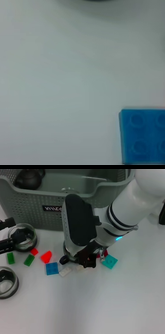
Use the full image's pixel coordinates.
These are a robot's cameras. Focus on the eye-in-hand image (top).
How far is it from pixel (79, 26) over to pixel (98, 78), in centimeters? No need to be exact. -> approx. 4 centimeters
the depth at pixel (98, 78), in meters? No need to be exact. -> approx. 0.24 meters
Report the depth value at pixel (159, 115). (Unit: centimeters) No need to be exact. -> approx. 23 centimeters
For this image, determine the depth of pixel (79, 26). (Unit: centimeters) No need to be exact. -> approx. 25 centimeters
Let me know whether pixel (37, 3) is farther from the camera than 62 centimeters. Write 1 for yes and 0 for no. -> 0
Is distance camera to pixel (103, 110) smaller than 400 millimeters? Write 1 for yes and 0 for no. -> 1
